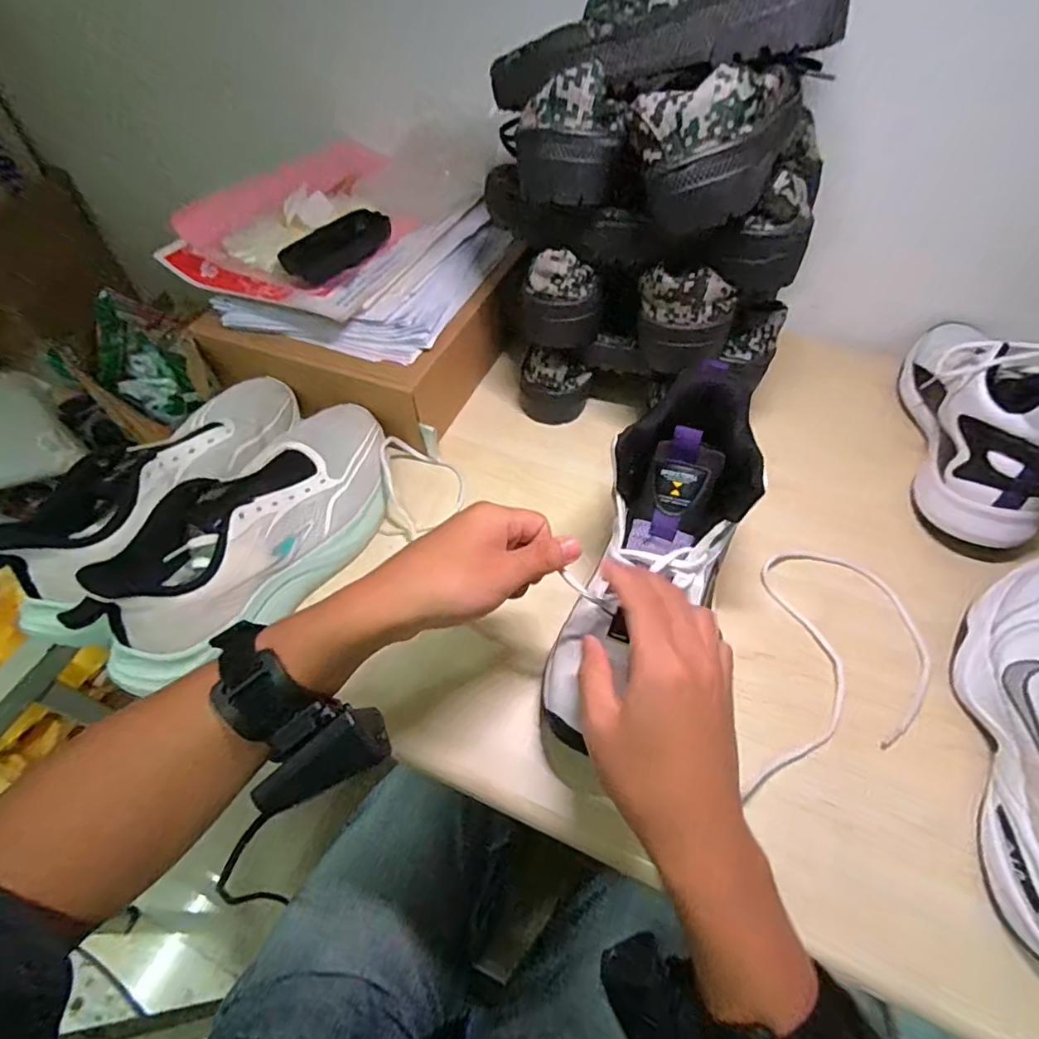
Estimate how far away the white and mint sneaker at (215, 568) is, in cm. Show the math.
Edge pixels: (79, 608), (383, 432)
True size across the line of sight ≈ 27.5 cm
Size in pixels = √((383 - 79)² + (608 - 432)²) = 351 px
Focal length ≈ 550 px
Distance = focal length · true size / size in pixels = 550 · 27.5 / 351 = 43.1 cm
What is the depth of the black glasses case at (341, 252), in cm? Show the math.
Edge pixels: (286, 273), (389, 217)
True size across the line of sight ≈ 11.5 cm
Size in pixels = √((389 - 286)² + (273 - 217)²) = 117 px
Distance = focal length · true size / size in pixels = 550 · 11.5 / 117 = 54.1 cm
